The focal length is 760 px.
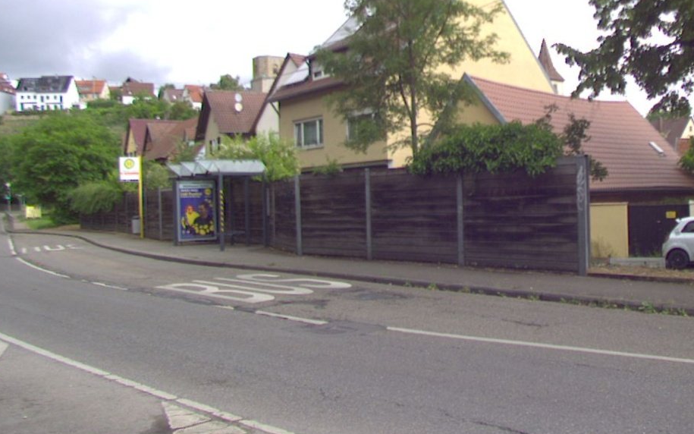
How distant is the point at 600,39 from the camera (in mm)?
14968

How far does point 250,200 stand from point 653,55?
14.9 m

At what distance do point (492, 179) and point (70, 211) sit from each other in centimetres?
4268

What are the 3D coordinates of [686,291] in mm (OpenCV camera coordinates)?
(4925, 1063, 10449)

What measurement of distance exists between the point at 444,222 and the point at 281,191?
7381 millimetres

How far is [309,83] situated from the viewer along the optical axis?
124 ft

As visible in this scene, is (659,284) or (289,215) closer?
(659,284)

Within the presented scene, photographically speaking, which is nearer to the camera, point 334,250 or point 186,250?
point 334,250

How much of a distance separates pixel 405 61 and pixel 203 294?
666 cm

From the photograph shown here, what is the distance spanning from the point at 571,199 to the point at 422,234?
157 inches

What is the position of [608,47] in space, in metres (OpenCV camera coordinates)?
(5.18, -3.26, 14.39)

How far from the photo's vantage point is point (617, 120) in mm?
35211

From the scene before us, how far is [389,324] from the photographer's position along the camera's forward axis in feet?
32.7

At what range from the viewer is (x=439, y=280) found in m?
13.4

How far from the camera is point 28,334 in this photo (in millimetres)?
10393

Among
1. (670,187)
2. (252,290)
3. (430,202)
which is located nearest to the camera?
(252,290)

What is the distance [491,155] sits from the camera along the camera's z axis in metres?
14.1

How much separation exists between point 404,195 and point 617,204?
1162 centimetres

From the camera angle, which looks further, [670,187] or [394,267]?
[670,187]

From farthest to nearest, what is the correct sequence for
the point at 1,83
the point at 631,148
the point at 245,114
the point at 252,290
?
the point at 245,114, the point at 1,83, the point at 631,148, the point at 252,290

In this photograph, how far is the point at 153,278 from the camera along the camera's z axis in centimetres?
1788

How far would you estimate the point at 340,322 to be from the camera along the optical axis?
34.0 feet

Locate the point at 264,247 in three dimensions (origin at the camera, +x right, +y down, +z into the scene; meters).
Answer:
(-2.51, 0.94, 24.27)
